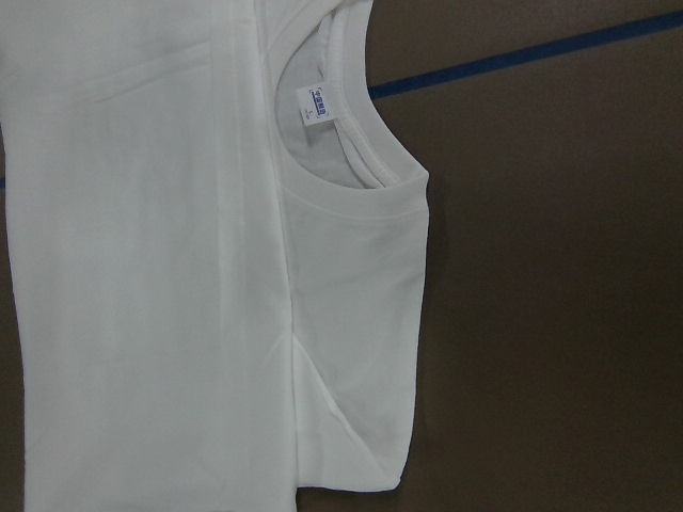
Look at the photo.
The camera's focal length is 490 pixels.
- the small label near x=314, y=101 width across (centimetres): 2
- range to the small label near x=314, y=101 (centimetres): 36
